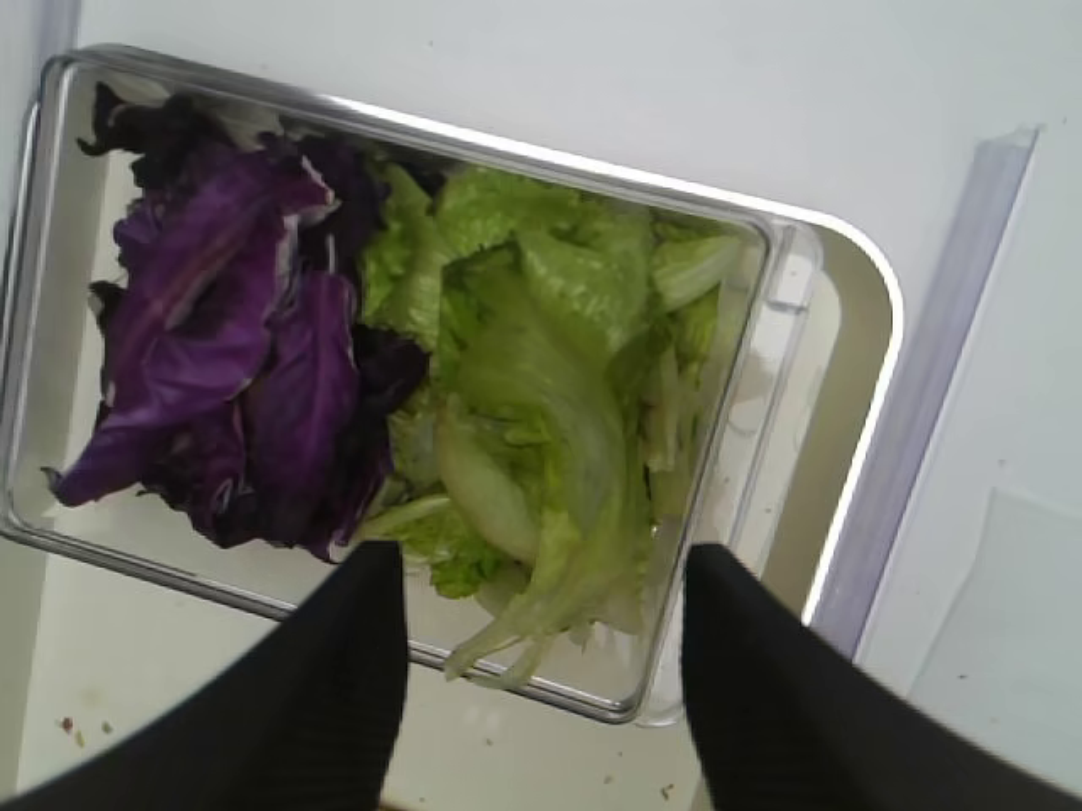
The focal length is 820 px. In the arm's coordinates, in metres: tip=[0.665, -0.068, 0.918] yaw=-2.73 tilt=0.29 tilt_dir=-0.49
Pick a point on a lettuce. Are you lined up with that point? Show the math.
Lettuce: pixel (543, 372)
Spot straight below the gripper: (609, 450)
Offset right in the image ≈ -0.016 m
Offset up in the image ≈ 0.021 m
Image right, in the arm's axes = (cos(yaw), sin(yaw)) = (cos(-2.73), sin(-2.73)) = (-0.916, -0.400)
Image up, in the arm's axes = (-sin(yaw), cos(yaw)) = (0.400, -0.916)
Move = offset right · image right + offset up · image up = -0.016 · (-0.916, -0.400) + 0.021 · (0.400, -0.916) = (0.023, -0.013) m
Goal = tip + move = (0.665, -0.068) + (0.023, -0.013) = (0.688, -0.081) m
Length of the move = √(0.023² + (-0.013)²) = 0.026 m
Lined up (within 0.02 m)? 0.026 ≥ 0.02, so no
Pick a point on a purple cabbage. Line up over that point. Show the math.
Purple cabbage: pixel (222, 372)
Spot straight below the gripper: (609, 450)
Offset right in the image ≈ -0.112 m
Offset up in the image ≈ 0.016 m
Image right, in the arm's axes = (cos(yaw), sin(yaw)) = (cos(-2.73), sin(-2.73)) = (-0.916, -0.400)
Image up, in the arm's axes = (-sin(yaw), cos(yaw)) = (0.400, -0.916)
Move = offset right · image right + offset up · image up = -0.112 · (-0.916, -0.400) + 0.016 · (0.400, -0.916) = (0.109, 0.030) m
Goal = tip + move = (0.665, -0.068) + (0.109, 0.030) = (0.774, -0.038) m
Length of the move = √(0.109² + 0.030²) = 0.113 m
Lined up already (within 0.02 m)? 0.113 ≥ 0.02, so no
